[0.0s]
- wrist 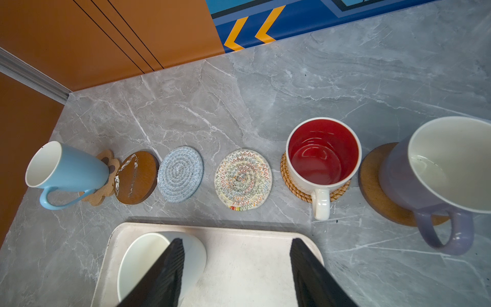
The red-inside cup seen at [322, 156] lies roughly 0.234 meters from the fingertips.
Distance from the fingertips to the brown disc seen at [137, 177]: 0.353 meters.
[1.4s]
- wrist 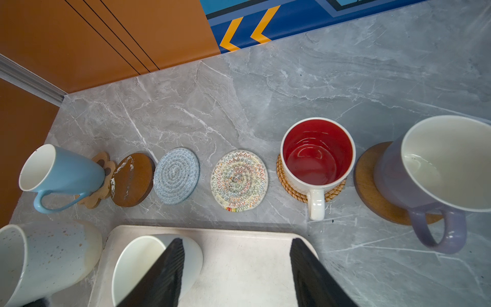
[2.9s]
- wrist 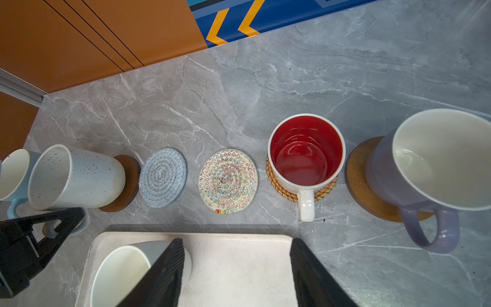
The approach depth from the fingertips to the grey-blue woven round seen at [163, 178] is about 0.211 meters.
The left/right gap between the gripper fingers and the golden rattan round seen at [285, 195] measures 0.073 meters to the right.
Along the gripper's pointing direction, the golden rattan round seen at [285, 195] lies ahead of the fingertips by 0.144 meters.
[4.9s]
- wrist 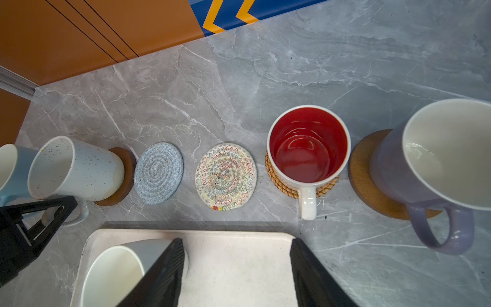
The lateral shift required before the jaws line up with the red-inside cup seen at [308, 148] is 0.106 meters to the right.
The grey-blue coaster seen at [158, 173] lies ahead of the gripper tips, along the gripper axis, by 0.206 meters.
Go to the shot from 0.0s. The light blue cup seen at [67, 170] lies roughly 0.387 meters from the fingertips.
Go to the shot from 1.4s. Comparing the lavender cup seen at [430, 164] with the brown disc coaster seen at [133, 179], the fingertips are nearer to the lavender cup.
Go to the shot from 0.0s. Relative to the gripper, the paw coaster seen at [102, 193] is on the left.
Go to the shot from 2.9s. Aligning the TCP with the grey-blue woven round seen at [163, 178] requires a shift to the left.
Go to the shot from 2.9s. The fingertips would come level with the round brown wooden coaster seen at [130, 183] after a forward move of 0.217 meters.
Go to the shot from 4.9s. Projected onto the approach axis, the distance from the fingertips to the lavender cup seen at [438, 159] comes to 0.111 meters.
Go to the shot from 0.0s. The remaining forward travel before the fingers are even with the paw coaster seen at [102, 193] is 0.246 meters.
